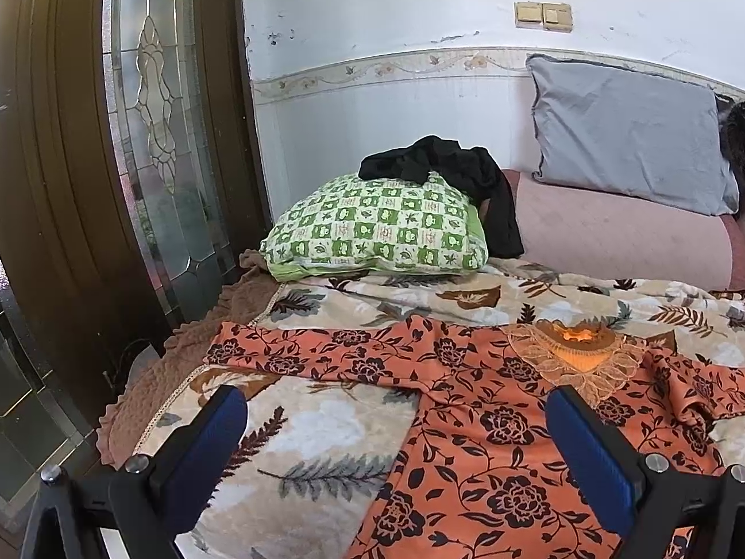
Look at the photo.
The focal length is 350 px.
the green checked pillow long side - 50.7 cm
the green checked pillow depth (from camera) - 76.2 cm
deeper of the orange floral garment and the leaf-print blanket at pixel (320, 447) - the leaf-print blanket
